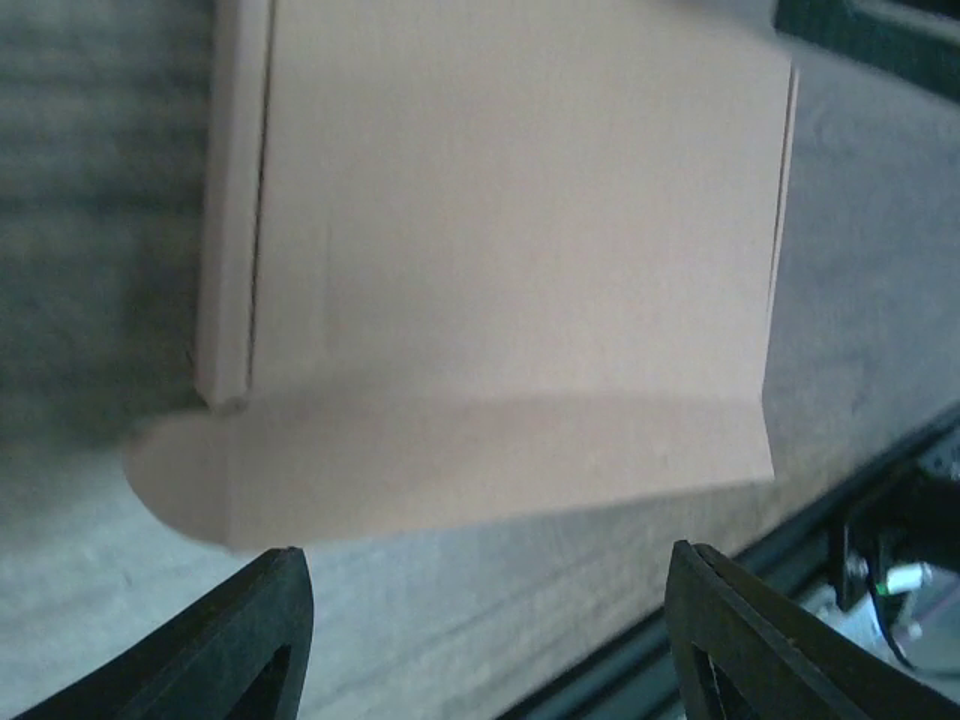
The planar move that aligns the end effector with the box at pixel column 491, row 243 is 1 millimeter right and 36 millimeters up.
The box appears at a camera distance of 151 millimeters.
